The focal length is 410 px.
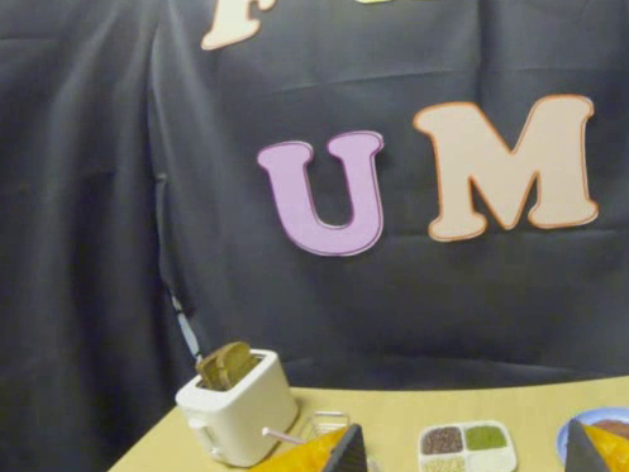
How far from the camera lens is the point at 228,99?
0.991 metres

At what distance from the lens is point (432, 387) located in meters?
0.912

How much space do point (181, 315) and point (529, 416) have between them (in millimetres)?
947

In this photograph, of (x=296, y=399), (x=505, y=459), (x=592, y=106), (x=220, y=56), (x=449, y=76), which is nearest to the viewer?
(x=505, y=459)

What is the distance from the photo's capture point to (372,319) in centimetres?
93.4

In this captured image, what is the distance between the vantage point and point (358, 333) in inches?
37.84

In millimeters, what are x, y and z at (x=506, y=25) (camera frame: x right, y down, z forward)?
(335, -503, 677)

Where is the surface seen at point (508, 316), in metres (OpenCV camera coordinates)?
(0.400, 0.197, 0.786)

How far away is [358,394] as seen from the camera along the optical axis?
33.54 inches

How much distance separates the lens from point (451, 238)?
0.803 m

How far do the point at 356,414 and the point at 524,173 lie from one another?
0.646 m

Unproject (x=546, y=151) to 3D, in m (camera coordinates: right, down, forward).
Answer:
(0.425, -0.198, 0.687)

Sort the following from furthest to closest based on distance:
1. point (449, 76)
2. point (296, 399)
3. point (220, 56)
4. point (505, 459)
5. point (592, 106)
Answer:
1. point (220, 56)
2. point (296, 399)
3. point (449, 76)
4. point (592, 106)
5. point (505, 459)

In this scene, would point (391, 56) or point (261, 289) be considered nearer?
point (391, 56)

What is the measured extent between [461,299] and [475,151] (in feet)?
1.170

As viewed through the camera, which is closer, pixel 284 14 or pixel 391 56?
pixel 391 56

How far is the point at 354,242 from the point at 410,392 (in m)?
0.392

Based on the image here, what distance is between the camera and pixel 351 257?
92.2 centimetres

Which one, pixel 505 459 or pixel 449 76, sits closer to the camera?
pixel 505 459

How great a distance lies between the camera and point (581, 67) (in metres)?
0.627

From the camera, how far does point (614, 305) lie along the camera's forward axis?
66.8cm

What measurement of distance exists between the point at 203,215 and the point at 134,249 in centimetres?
22.0

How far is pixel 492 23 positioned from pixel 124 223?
1.015 m
